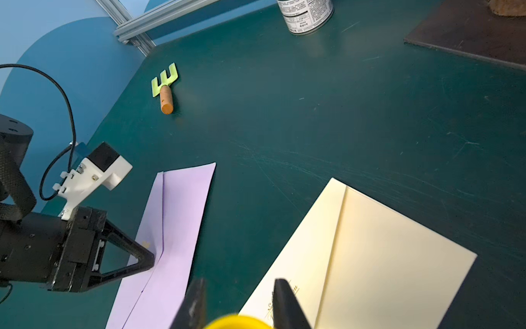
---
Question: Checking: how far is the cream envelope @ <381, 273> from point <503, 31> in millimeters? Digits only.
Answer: 250

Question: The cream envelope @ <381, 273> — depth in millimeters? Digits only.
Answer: 212

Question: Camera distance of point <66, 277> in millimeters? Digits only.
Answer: 218

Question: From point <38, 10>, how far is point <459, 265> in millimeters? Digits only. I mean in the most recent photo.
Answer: 803

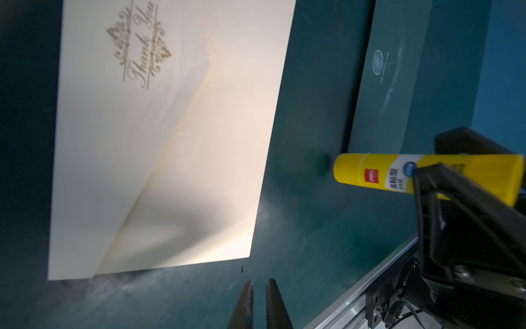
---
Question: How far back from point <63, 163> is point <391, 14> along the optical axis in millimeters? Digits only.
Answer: 92

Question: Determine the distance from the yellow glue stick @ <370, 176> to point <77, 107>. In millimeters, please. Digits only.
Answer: 178

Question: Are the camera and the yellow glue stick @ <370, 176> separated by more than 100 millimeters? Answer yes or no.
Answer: yes

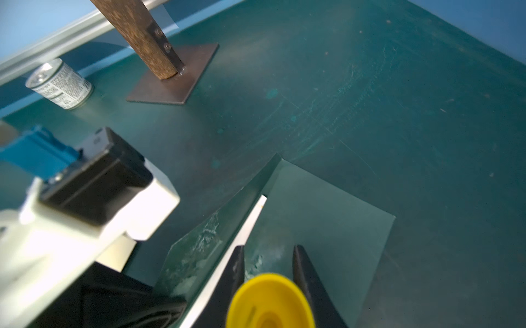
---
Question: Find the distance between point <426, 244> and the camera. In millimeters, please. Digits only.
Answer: 147

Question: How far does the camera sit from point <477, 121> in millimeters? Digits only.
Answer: 184

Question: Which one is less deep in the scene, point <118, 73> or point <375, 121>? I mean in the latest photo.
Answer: point <375, 121>

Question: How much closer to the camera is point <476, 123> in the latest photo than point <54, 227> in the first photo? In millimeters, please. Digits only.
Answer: 43

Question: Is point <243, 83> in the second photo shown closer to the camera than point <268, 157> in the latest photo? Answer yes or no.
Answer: yes

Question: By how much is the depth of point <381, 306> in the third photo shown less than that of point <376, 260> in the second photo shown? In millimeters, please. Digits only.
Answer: 121

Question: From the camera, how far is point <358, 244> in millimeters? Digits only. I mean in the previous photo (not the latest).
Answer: 223

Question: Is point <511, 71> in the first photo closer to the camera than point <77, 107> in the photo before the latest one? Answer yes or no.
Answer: no

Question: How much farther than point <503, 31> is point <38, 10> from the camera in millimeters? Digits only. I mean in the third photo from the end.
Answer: 229

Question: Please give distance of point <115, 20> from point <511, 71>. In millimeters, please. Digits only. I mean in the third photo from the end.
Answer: 799

